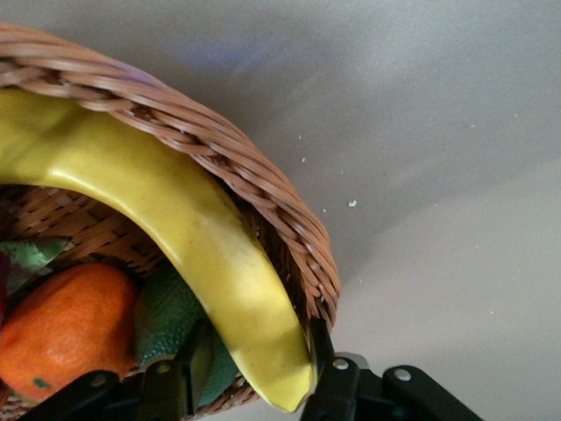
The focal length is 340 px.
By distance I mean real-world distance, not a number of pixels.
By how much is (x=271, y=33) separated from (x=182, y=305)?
0.134 meters

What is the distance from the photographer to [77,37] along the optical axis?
15.0cm

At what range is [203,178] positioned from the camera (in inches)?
4.99

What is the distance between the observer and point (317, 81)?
161 mm

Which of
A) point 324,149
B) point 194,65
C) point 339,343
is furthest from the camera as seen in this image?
point 339,343

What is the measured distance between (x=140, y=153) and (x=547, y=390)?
16.75 inches

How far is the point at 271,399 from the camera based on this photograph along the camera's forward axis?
14.4 centimetres

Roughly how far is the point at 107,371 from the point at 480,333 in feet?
0.923

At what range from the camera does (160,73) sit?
0.520 ft

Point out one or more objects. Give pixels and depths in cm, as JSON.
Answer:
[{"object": "yellow banana", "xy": [185, 218], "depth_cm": 12.4}]

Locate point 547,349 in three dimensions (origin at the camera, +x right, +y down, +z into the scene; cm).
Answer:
(22.9, 11.9, 29.1)

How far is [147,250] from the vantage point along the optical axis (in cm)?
20.8

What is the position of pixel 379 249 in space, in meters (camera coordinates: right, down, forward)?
(0.064, 0.025, 0.223)

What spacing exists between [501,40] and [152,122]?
15.4 cm

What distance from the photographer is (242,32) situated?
149mm

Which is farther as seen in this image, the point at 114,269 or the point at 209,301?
the point at 114,269

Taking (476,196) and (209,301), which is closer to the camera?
(209,301)

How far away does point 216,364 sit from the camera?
162mm
